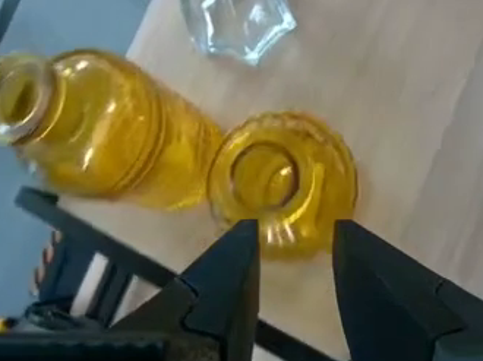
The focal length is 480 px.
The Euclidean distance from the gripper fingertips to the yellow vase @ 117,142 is 10cm.
